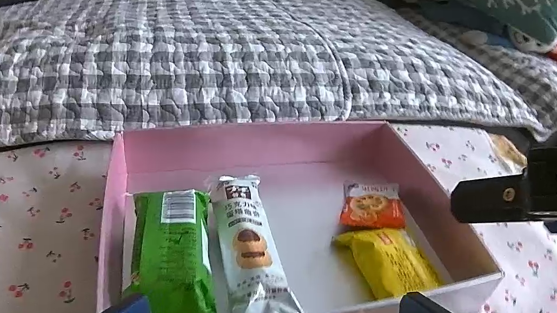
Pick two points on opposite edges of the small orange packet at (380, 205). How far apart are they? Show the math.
Actual span ≈ 4.9 cm
Edges: (342, 206), (402, 205)
Apparent span = √((402 − 342)² + (206 − 205)²) = 60 px
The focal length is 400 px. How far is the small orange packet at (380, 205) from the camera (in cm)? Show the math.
Depth = focal length × actual span / apparent span = 400 × 4.9 / 60 = 32.7 cm
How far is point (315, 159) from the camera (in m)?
0.380
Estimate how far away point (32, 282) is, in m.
0.249
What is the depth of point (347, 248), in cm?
30.3
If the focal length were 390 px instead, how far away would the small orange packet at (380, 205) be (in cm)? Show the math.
Depth = focal length × actual span / apparent span = 390 × 4.9 / 60 = 31.9 cm
